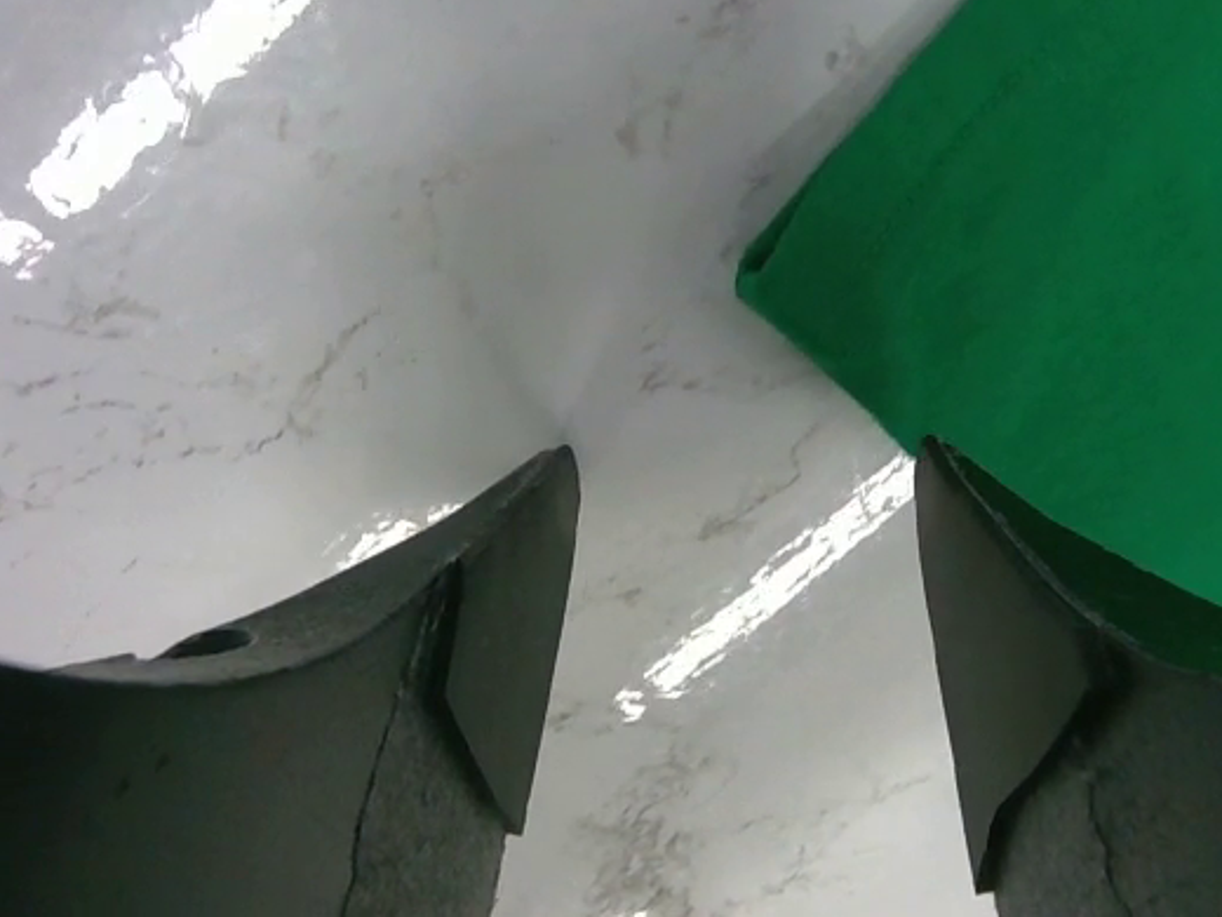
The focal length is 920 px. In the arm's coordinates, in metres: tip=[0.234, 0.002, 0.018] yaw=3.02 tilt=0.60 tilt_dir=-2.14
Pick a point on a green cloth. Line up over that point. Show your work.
Green cloth: at (1147, 245)
Spot straight below the gripper: (724, 444)
Gap right in the image ≈ 0.077 m
Gap up in the image ≈ 0.031 m
Image right, in the arm's axes = (cos(yaw), sin(yaw)) = (cos(3.02), sin(3.02)) = (-0.993, 0.121)
Image up, in the arm's axes = (-sin(yaw), cos(yaw)) = (-0.121, -0.993)
Move = gap right × image right + gap up × image up = 0.077 × (-0.993, 0.121) + 0.031 × (-0.121, -0.993) = (-0.080, -0.021) m
Goal = tip + move = (0.234, 0.002) + (-0.080, -0.021) = (0.154, -0.019) m
Length of the move = √((-0.080)² + (-0.021)²) = 0.083 m
Already lined up (within 0.02 m)? 0.083 ≥ 0.02, so no
